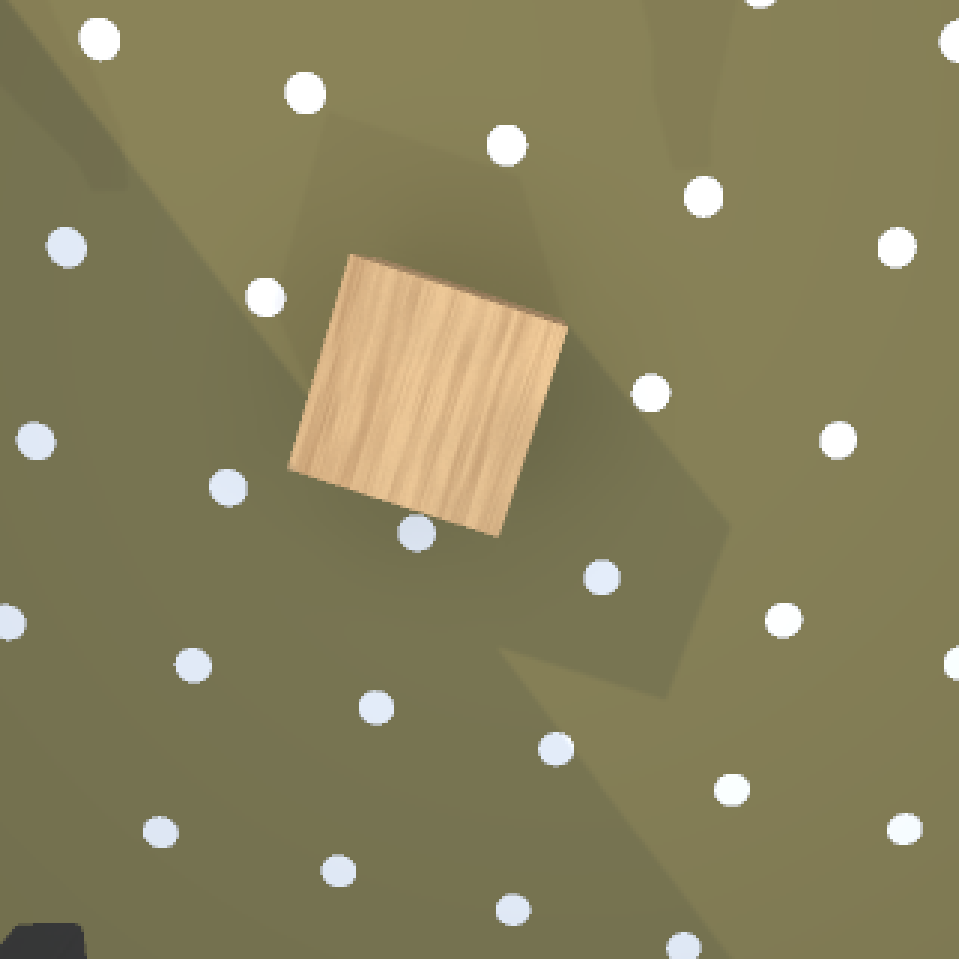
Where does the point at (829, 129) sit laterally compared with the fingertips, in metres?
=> right by 0.058 metres
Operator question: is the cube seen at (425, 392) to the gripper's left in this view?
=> yes
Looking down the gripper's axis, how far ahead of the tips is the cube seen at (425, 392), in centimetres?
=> 9.2 centimetres
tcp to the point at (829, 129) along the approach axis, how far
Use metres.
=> 0.134 metres
